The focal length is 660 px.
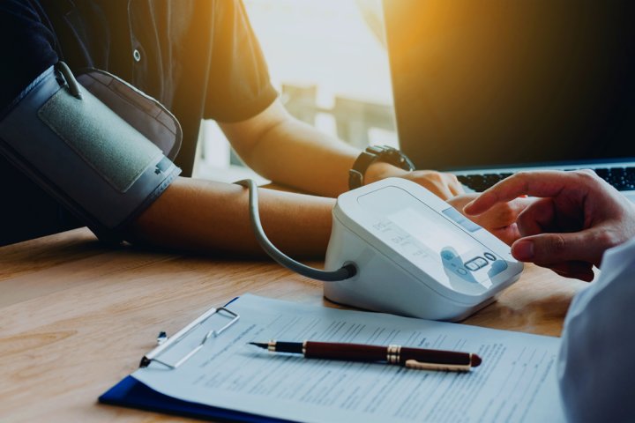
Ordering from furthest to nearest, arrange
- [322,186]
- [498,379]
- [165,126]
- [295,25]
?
[295,25], [322,186], [165,126], [498,379]

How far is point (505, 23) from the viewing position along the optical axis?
1.06 m

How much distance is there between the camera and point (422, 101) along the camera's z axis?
1.13m

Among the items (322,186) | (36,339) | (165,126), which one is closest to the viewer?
(36,339)

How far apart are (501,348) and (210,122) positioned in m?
2.50

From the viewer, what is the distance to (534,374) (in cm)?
49

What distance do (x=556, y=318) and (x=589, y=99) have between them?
1.81 feet

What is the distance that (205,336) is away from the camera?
22.4 inches

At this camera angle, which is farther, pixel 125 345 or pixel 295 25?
pixel 295 25

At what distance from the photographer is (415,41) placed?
43.7 inches

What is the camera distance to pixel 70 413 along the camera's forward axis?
455 mm

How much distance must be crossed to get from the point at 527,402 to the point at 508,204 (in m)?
0.38

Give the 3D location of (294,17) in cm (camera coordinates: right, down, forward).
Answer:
(-9, -76, 257)

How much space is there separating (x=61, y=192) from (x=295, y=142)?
22.0 inches

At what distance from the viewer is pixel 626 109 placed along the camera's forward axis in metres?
1.04

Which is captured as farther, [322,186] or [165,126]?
[322,186]

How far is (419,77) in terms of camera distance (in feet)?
3.68

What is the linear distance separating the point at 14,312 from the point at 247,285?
236 mm

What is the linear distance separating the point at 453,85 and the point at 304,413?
79 centimetres

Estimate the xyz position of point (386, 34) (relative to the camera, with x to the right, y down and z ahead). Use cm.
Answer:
(12, -30, 112)

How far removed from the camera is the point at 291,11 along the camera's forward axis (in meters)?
2.56

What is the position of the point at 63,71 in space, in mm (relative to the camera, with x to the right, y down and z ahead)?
(-311, -171, 810)
